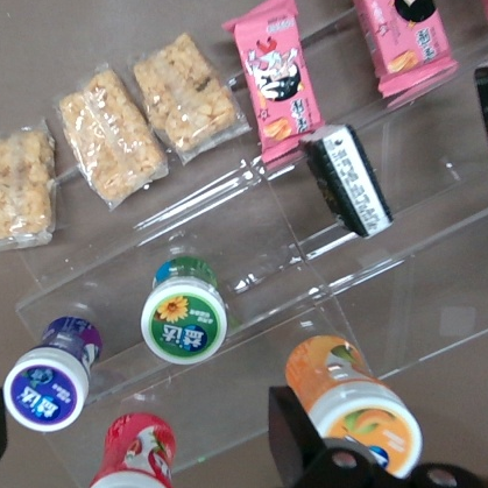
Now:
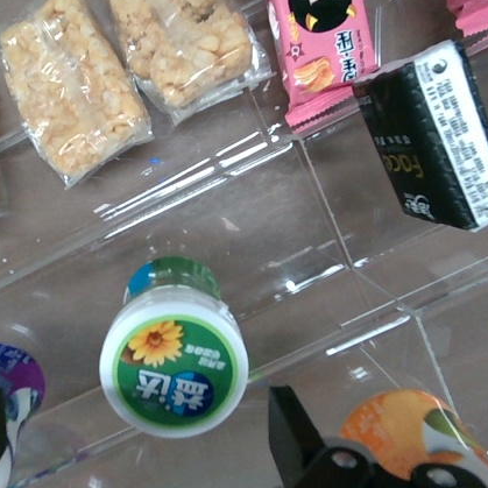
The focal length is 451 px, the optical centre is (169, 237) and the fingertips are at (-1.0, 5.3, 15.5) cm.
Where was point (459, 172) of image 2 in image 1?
[355, 203]
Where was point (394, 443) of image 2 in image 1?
[311, 363]
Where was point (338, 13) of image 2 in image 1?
[292, 88]
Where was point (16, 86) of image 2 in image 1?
[72, 139]
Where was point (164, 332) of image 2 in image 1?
[177, 302]
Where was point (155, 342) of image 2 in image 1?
[172, 308]
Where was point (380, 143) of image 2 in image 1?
[315, 181]
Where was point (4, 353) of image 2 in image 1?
[75, 322]
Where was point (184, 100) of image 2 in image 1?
[189, 147]
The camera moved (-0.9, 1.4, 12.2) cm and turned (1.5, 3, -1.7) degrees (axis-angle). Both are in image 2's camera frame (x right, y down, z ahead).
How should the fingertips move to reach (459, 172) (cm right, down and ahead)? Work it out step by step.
In image 1: (355, 203)
Lens distortion: small
Corrected for the turn = (355, 203) rotated by (-1.5, -3, 1.7) degrees = (328, 220)
Disparity in x = 328 − 459 = -131 px
Pixels from centre = 328 − 169 = 159 px
Depth = (focal length × move right − pixels from centre × move ahead) / disparity = (451 × (-0.9) − 159 × 12.2) / (-131) = (-405.9 − 1939.8) / (-131) = -2345.7 / (-131) = 17.9 cm
Right of the camera ≈ 11.7 cm
Down from the camera ≈ -2.6 cm
From the fingertips = (right, down, depth) − fingertips = (11.7, -2.6, 17.9) − (-1.0, 5.3, 15.5) = (12.7, -7.9, 2.4) cm
Between the fingers? no
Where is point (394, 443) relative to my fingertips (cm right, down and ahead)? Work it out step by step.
In image 1: (311, 363)
Lens distortion: small
Corrected for the turn = (311, 363) rotated by (-1.5, -3, 1.7) degrees = (283, 378)
Disparity in x = 283 − 394 = -111 px
Pixels from centre = 283 − 169 = 114 px
Depth = (focal length × move right − pixels from centre × move ahead) / disparity = (451 × (-0.9) − 114 × 12.2) / (-111) = (-405.9 − 1390.8) / (-111) = -1796.7 / (-111) = 16.2 cm
Right of the camera ≈ 8.2 cm
Down from the camera ≈ 7.5 cm
From the fingertips = (right, down, depth) − fingertips = (8.2, 7.5, 16.2) − (-1.0, 5.3, 15.5) = (9.2, 2.2, 0.7) cm
Between the fingers? no
